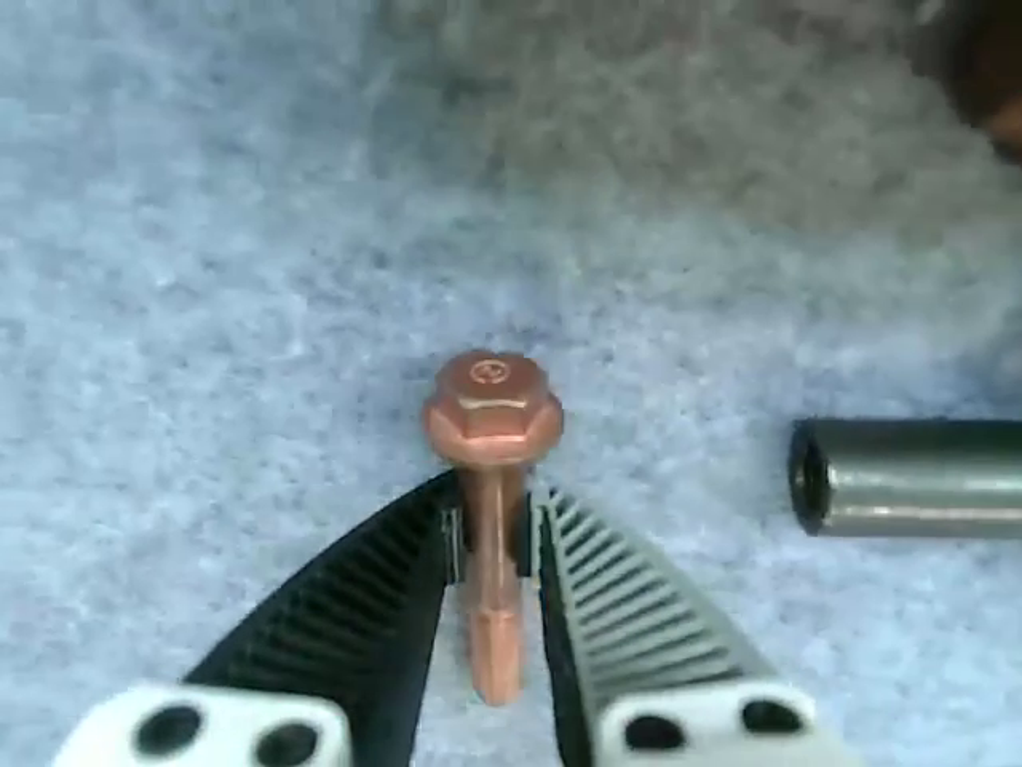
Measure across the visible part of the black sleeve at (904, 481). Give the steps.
Actual size ~ 1.6 cm
Edges: (904, 535), (906, 420)
Apparent size = sqrt((906 - 904)**2 + (535 - 420)**2) = 115 px
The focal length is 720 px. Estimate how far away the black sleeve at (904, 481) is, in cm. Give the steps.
Distance = focal length * actual size / apparent size = 720 * 1.6 / 115 = 10.0 cm
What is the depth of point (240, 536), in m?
0.13
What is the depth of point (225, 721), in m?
0.07
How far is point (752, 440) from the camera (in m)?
0.11
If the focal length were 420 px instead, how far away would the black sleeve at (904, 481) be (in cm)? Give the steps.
Distance = focal length * actual size / apparent size = 420 * 1.6 / 115 = 5.8 cm
